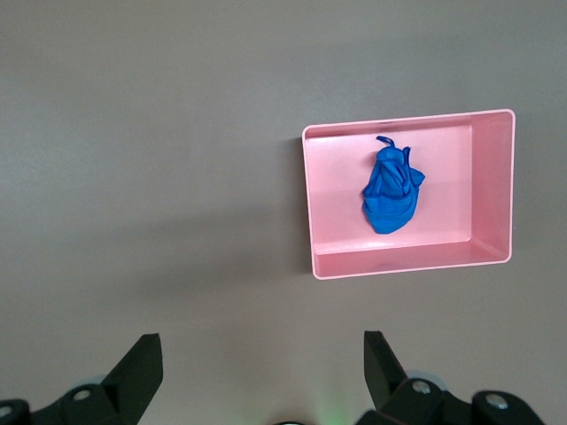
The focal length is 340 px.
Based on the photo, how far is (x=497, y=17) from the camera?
575 mm

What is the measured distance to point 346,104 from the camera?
0.60 m

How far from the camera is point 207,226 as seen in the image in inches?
24.99

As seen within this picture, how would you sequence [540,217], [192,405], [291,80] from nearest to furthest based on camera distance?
[291,80] → [540,217] → [192,405]

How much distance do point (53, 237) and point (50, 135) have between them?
18.7cm

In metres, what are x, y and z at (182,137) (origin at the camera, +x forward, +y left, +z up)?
(0.605, 0.183, 0.135)

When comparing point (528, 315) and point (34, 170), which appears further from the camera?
point (528, 315)

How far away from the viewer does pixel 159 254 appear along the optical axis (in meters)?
0.64

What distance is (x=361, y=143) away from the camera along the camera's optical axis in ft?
2.01

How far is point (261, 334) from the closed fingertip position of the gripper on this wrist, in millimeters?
544

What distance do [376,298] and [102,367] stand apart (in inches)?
22.26

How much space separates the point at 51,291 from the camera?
0.66m

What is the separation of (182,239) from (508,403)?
60.1 cm

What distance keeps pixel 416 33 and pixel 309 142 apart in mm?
257

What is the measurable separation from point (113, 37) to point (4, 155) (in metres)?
0.29

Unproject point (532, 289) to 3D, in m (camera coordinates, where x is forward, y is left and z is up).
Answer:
(0.666, -0.485, -0.149)

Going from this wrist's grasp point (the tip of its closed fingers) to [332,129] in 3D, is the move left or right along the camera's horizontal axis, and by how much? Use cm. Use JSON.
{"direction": "right", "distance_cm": 8.9}

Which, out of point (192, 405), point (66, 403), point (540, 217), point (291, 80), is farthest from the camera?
point (192, 405)

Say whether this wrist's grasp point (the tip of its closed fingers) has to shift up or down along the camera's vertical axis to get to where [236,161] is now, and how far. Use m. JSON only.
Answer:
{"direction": "up", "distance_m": 0.153}

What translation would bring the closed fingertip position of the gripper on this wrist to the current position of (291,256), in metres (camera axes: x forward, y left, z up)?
(0.484, -0.021, -0.020)

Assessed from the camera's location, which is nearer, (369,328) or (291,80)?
(291,80)

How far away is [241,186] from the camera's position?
24.51 inches

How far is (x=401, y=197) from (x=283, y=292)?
0.923 feet

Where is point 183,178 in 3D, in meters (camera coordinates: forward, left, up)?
(0.618, 0.184, 0.064)

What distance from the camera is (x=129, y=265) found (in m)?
0.65

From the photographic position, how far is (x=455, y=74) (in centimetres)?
59.1

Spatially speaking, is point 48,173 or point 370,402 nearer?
point 48,173
